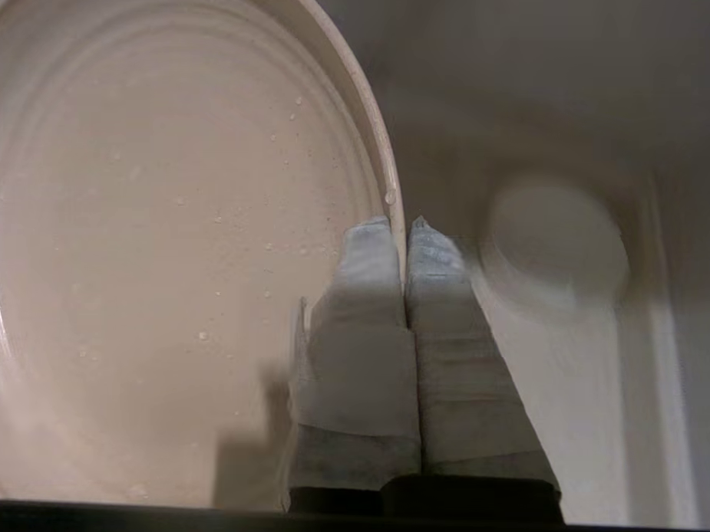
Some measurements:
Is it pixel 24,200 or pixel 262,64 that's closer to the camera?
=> Should be pixel 262,64.
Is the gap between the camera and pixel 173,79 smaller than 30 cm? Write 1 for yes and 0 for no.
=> 1
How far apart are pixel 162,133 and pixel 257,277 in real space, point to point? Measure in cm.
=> Best guess: 5.7 cm.
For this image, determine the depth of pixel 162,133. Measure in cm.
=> Roughly 16.0 cm.
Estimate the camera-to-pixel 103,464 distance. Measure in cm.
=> Somewhere near 16.8 cm.
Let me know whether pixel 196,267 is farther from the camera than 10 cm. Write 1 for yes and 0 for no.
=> 1
